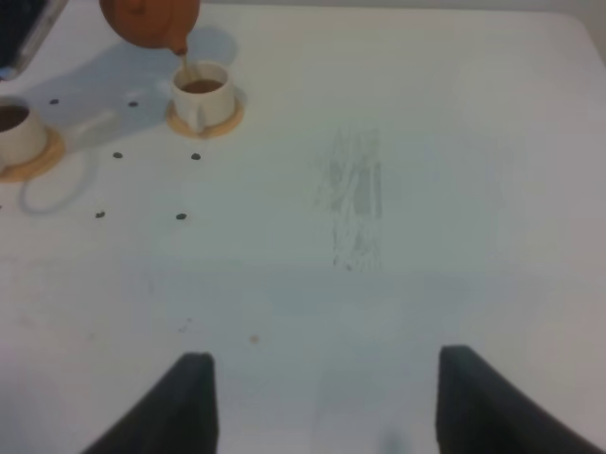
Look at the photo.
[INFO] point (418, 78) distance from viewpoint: 59.4 centimeters.
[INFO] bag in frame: False.
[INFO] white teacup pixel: (201, 104)
